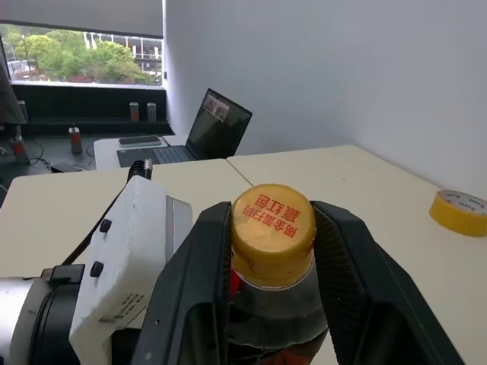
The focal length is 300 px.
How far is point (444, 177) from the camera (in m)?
0.588
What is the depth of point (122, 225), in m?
0.100
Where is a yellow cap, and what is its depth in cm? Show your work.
Location: (272, 216)
Edges: (273, 184), (273, 286)
Span in the image = 286 - 184 = 102 px
Physical span ~ 3.2 cm
Depth = focal length * physical span / span in the image = 300 * 3.2 / 102 = 9.4 cm
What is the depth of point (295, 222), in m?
0.088
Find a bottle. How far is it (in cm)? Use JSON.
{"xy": [276, 308], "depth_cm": 9.5}
